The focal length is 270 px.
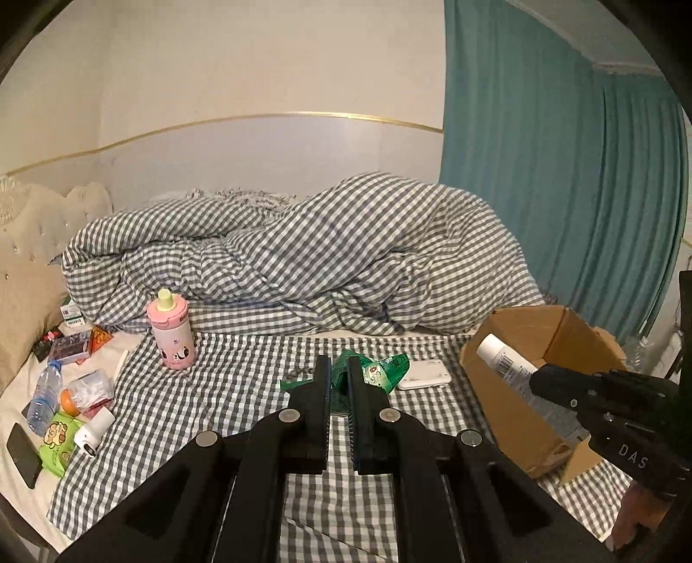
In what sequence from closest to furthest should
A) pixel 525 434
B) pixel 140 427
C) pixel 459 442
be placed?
pixel 459 442 → pixel 525 434 → pixel 140 427

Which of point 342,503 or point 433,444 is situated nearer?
point 433,444

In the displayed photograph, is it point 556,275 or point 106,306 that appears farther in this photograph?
point 556,275

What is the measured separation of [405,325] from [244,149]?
3.819ft

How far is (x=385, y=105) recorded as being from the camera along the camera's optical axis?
106.8cm

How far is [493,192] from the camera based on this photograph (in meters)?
1.347

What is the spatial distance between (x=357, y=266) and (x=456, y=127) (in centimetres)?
124.7

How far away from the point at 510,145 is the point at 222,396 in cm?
186.7

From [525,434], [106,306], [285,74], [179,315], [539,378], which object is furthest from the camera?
[285,74]

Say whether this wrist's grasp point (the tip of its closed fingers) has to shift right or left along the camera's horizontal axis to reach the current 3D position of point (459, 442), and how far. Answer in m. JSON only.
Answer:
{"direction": "right", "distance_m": 0.036}

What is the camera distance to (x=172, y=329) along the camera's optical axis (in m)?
0.421

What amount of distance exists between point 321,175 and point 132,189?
3.713 ft

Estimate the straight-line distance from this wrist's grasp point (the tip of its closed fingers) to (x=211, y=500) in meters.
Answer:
0.090

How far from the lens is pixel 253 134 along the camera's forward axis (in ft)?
3.630

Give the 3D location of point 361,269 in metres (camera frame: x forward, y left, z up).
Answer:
(0.539, -0.052, 0.055)

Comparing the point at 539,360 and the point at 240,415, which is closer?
the point at 240,415

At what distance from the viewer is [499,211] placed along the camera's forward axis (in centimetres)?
142.9

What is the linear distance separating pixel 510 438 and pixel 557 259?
6.916 ft

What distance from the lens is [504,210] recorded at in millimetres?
1427

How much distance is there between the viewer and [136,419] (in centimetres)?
33.1

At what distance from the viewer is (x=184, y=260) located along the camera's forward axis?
1.709ft

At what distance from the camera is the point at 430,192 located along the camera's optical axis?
548 mm

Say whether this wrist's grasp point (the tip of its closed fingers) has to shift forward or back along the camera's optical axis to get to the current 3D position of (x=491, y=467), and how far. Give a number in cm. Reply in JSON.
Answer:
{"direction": "back", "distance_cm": 7.8}

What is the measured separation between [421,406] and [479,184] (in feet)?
4.723

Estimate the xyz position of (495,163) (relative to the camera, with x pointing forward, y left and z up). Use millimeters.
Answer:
(1256, -963, 802)

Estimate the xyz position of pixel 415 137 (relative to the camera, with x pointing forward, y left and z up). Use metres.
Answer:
(1.152, -0.410, 0.817)

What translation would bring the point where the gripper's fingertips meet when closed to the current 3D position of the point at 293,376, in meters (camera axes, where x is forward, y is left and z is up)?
(0.346, 0.079, -0.114)
